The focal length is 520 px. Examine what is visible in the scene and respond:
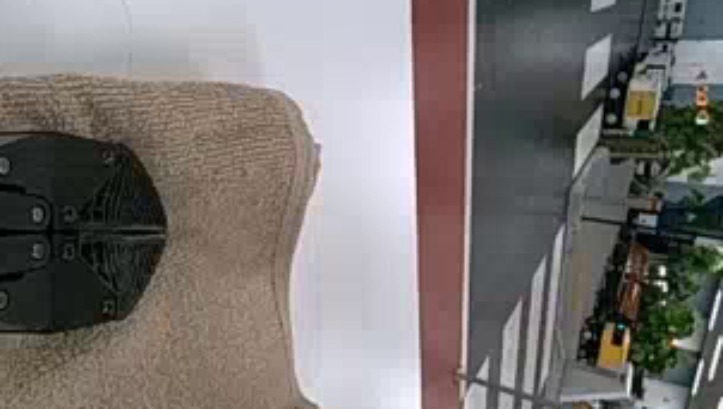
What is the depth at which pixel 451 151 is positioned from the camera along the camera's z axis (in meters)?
2.666

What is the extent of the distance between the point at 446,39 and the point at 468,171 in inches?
30.14

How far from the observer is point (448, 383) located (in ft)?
10.284

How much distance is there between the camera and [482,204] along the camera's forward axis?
3.189 meters

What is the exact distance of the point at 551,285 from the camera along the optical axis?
213.13 inches

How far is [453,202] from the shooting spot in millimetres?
2791

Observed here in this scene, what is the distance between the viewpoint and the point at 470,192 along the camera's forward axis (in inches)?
118.20

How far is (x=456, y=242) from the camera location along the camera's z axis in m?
2.923

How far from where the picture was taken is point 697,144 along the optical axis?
25.709ft

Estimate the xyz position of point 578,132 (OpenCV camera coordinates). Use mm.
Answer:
(2160, -713, 5350)

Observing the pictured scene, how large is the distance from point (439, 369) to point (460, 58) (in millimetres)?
1707

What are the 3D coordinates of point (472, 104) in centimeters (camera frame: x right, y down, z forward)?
(58.6, -53.1, 282.2)

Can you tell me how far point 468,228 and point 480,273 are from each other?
1.516ft

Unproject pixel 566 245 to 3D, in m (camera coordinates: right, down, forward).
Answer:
(2.226, 0.452, 5.766)

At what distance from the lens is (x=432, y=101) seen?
94.92 inches
